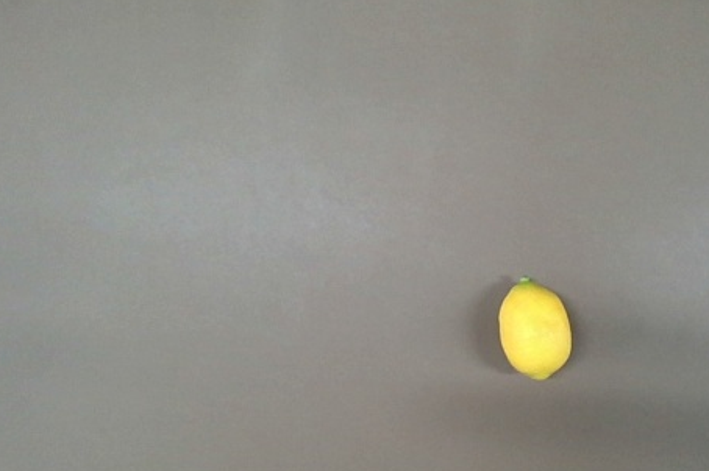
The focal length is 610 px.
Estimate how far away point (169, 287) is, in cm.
58.7
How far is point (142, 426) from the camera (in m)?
0.594
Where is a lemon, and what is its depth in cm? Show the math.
Location: (534, 331)
Edge pixels: (530, 279), (539, 380)
Size in the image = √((539 − 530)² + (380 − 279)²) = 101 px
Real size ≈ 9.2 cm
Distance = focal length × real size / size in the image = 610 × 9.2 / 101 = 55.6 cm
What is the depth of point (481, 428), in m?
0.593
